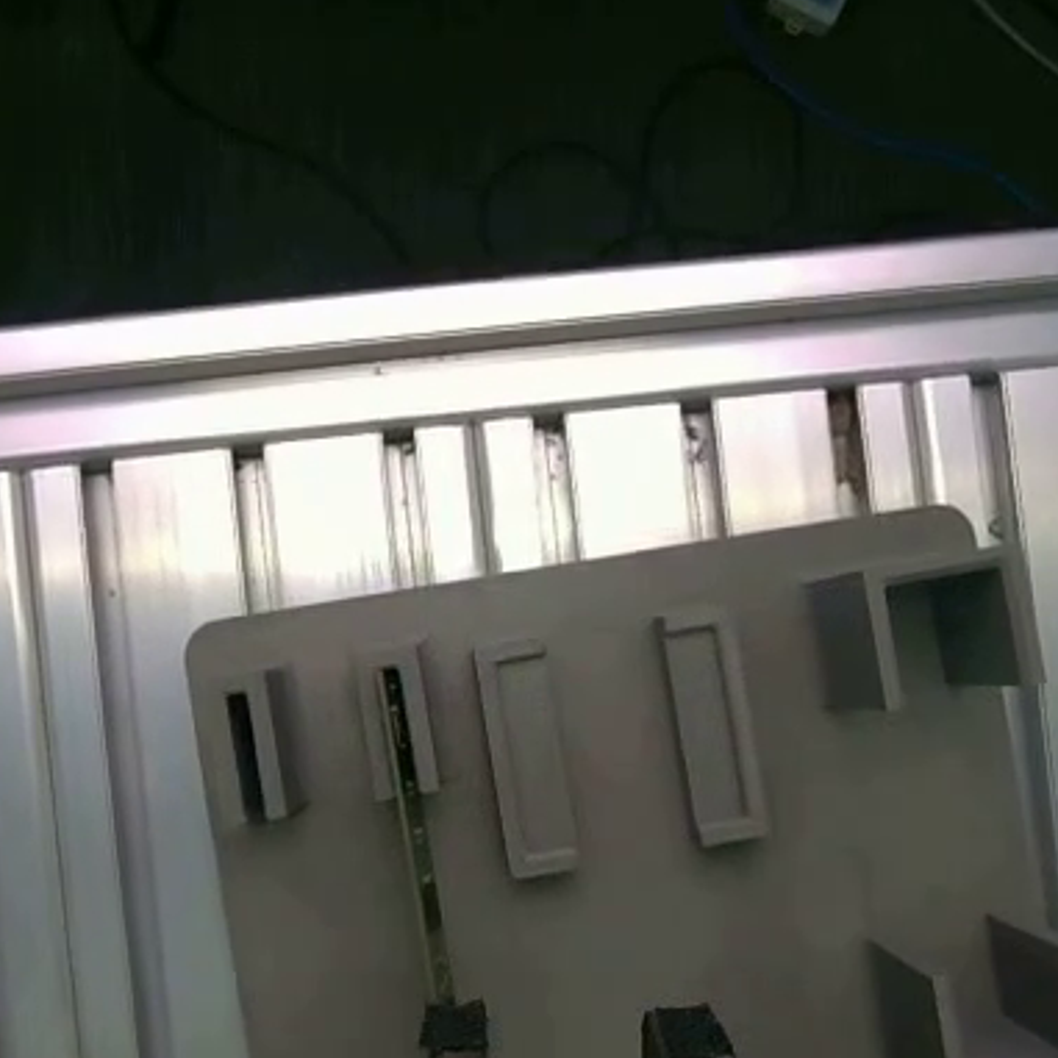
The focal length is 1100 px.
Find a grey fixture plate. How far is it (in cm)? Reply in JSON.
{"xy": [881, 831], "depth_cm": 28.5}
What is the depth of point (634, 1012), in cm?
28.0
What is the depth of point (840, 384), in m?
0.298
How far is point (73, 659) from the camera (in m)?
0.286
